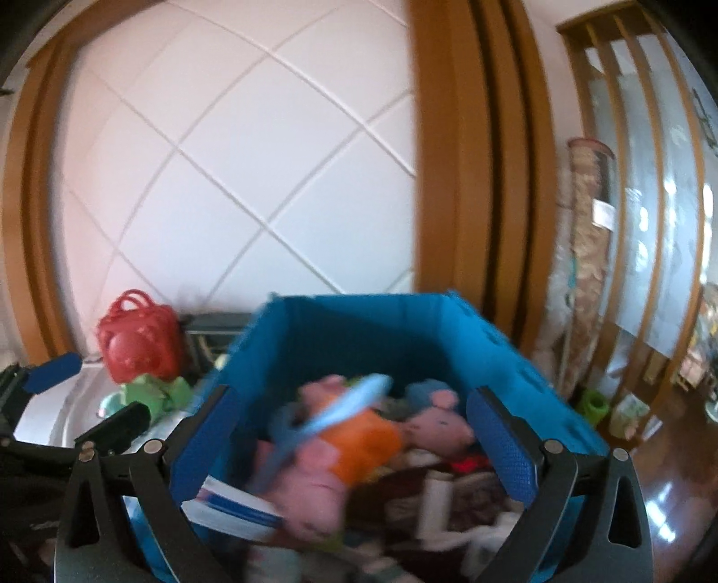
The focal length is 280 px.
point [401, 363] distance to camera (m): 0.63
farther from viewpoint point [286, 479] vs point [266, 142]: point [266, 142]
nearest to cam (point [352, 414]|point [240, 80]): point [352, 414]
